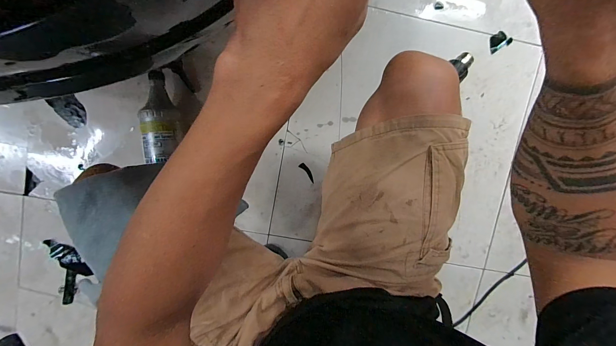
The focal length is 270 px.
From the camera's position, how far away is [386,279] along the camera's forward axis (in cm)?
38.3

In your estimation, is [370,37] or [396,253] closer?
[396,253]

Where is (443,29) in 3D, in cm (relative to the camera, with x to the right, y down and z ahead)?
(31.6, -33.7, 62.7)

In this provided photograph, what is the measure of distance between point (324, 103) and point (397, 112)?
0.34 metres

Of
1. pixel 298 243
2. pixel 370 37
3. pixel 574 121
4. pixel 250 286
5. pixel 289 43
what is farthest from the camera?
pixel 298 243

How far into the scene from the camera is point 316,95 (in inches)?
26.38

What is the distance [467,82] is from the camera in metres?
0.67

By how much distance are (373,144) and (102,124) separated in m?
0.65

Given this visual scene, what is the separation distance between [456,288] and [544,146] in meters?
0.70

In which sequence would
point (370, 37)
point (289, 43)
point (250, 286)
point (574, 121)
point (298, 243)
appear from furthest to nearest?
point (298, 243), point (370, 37), point (250, 286), point (574, 121), point (289, 43)

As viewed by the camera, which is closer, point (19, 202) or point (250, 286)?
point (250, 286)

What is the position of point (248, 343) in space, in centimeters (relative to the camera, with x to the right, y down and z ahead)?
(-7.8, 22.4, 35.2)

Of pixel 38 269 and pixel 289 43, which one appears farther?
pixel 38 269

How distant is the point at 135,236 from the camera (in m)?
0.18

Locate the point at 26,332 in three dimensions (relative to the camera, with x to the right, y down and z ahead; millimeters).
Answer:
(-734, 416, 698)

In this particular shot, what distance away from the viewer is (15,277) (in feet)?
2.23

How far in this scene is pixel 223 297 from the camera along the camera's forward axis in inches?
14.80

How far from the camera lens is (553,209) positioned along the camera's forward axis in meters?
0.23

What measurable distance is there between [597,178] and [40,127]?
962 millimetres

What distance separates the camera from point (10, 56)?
26.6 centimetres

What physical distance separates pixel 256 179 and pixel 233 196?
19.48 inches

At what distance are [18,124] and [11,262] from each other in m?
0.34

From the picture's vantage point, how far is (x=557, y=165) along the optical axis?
0.21 m
